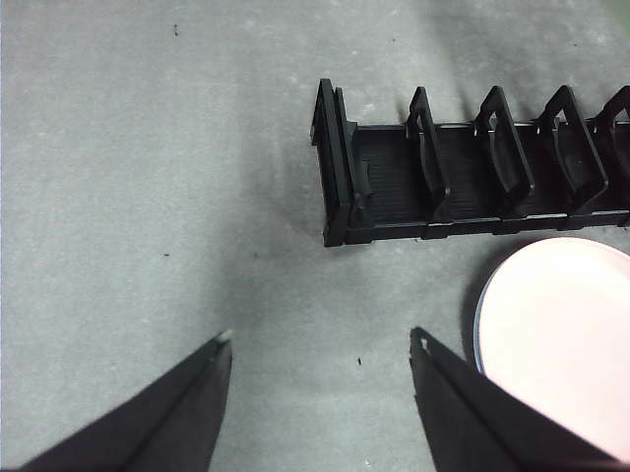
Question: How far is the black rack located at x=423, y=179 laterally from where the fingertips are (cm)? No need to be exact.
Answer: Right: 9cm

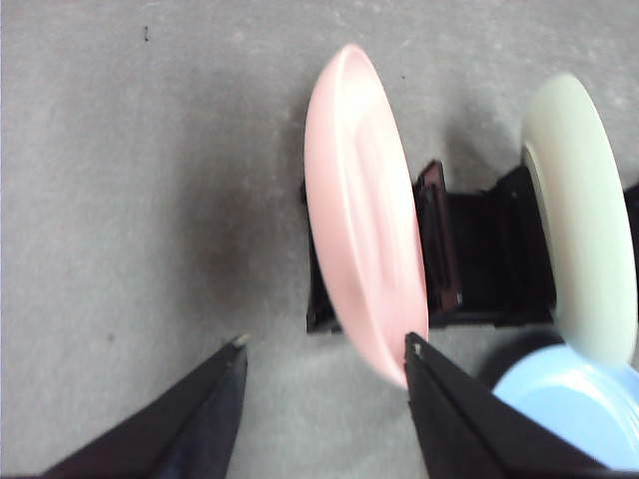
Question: How far is the blue plate located at x=582, y=399 laterally from where the fingertips are (cm)? No need to be exact.
Answer: Right: 21cm

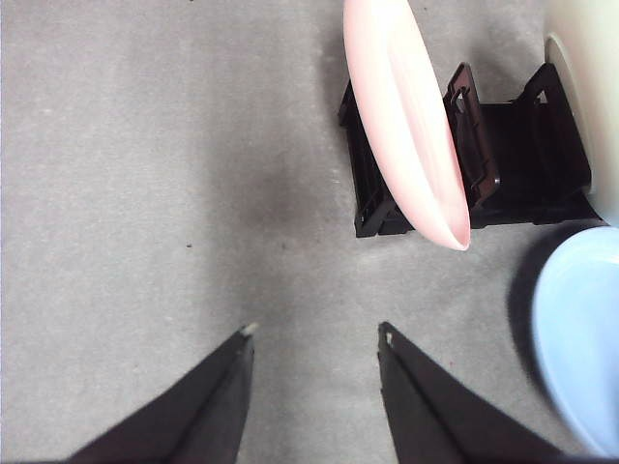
Question: How far is the blue plate located at x=576, y=290 laterally from where the fingertips are (cm)? No need to be exact.
Answer: Right: 21cm

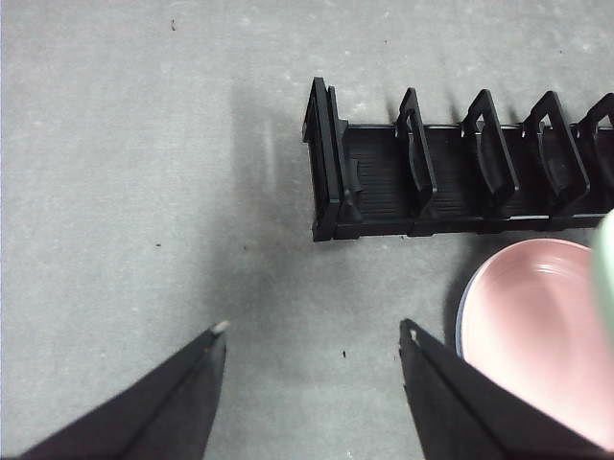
Question: How far is the pink plate located at x=531, y=331 laterally from where the fingertips are (cm)? No need to be exact.
Answer: Right: 19cm

